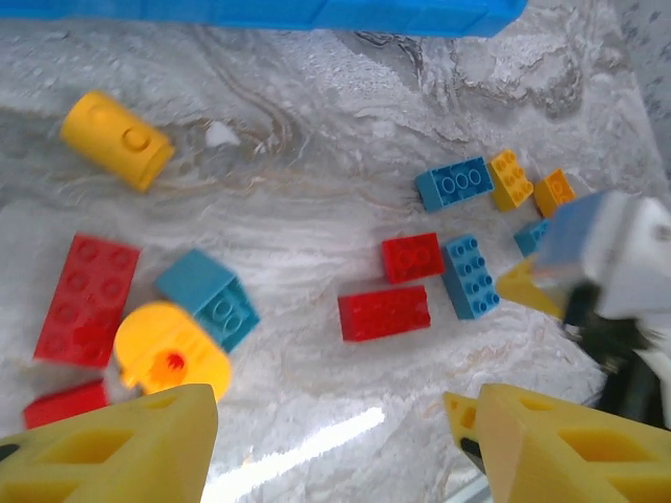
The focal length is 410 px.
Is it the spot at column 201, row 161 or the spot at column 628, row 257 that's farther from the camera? The spot at column 201, row 161, I'd say.
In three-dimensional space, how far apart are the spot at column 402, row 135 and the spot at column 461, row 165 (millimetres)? Just about 55 mm.
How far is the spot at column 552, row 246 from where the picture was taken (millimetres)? The spot at column 552, row 246 sits about 148 mm away.
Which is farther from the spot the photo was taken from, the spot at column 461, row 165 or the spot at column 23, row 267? That's the spot at column 461, row 165.
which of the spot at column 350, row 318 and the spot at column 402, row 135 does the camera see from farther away I think the spot at column 402, row 135.
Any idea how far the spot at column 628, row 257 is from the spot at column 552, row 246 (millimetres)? My estimate is 25 mm.
